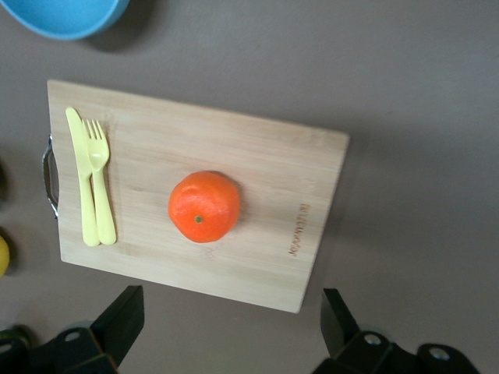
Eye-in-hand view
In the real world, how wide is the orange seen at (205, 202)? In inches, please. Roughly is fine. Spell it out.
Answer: Three inches.
